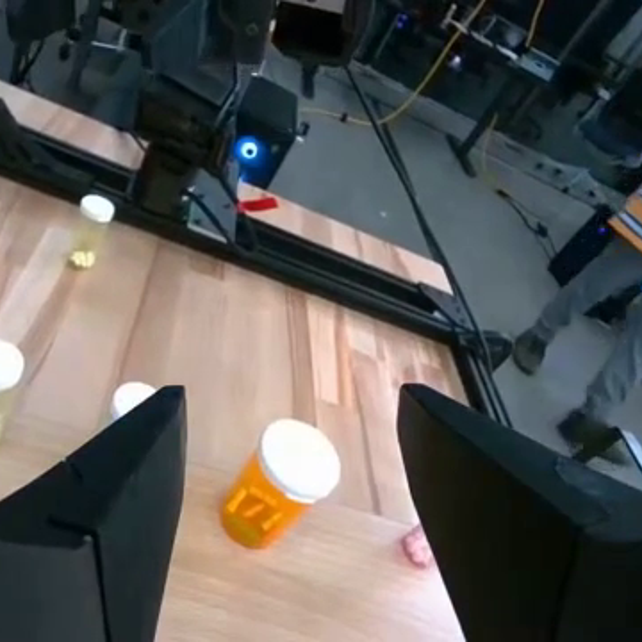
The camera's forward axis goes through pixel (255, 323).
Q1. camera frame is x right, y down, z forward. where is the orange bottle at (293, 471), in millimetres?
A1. (21, 76, 285)

